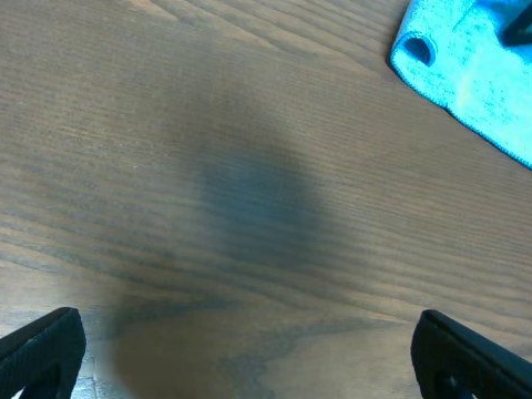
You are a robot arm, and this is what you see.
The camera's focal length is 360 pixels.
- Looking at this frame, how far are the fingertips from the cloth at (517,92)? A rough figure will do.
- Approximately 0.34 m
